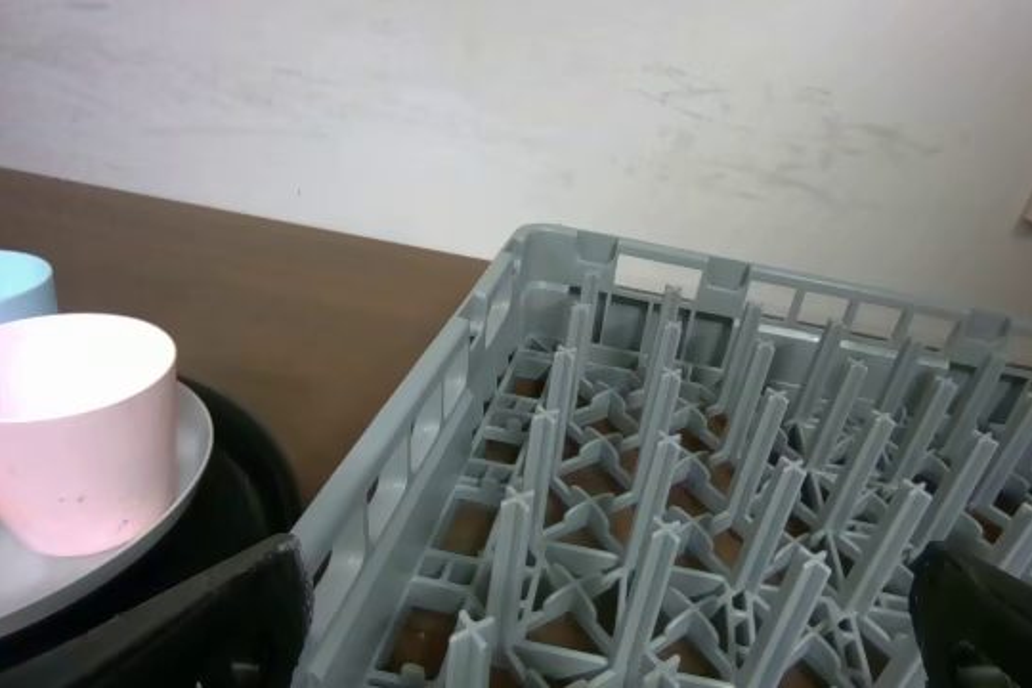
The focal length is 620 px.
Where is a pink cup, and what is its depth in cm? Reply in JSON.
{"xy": [86, 421], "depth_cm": 22.6}
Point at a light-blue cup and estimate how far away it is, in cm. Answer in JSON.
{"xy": [31, 287], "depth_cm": 28.2}
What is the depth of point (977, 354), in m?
0.448
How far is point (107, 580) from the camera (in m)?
0.240
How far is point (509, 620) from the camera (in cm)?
24.5
